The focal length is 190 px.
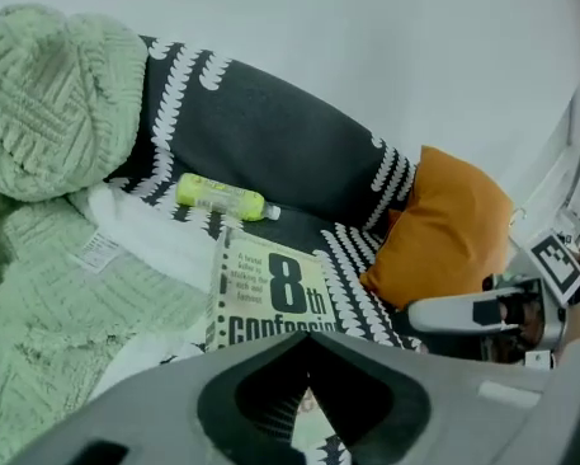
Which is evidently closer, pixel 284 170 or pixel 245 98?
pixel 245 98

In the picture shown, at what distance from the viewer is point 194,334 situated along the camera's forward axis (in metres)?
0.185

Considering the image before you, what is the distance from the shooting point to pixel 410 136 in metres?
0.568

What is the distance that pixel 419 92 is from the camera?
46.3cm

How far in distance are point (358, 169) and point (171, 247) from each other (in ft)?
1.698

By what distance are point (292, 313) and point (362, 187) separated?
485mm

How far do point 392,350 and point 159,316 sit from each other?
210 millimetres

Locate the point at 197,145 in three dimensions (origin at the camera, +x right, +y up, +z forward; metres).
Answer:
(-0.204, 0.190, 0.385)

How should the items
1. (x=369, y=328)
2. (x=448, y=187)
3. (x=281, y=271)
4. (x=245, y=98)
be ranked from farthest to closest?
(x=448, y=187), (x=245, y=98), (x=369, y=328), (x=281, y=271)

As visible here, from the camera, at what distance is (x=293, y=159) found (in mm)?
471

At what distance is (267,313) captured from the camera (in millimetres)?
202

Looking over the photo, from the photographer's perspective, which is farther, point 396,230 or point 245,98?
point 396,230

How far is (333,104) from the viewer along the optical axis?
0.473 metres

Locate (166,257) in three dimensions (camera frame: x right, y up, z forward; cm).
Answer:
(-15.4, -3.0, 21.9)

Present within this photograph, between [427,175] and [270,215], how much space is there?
1.561 feet

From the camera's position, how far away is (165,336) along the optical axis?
165 millimetres

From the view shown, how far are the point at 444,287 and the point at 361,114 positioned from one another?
523 millimetres

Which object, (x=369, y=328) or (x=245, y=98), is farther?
(x=245, y=98)

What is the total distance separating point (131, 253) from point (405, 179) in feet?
2.529

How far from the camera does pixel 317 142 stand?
0.472 m

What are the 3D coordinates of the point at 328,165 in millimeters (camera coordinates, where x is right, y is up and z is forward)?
(103, 185, 508)

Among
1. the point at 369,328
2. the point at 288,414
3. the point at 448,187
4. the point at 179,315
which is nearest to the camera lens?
the point at 288,414

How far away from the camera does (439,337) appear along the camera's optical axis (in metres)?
0.112
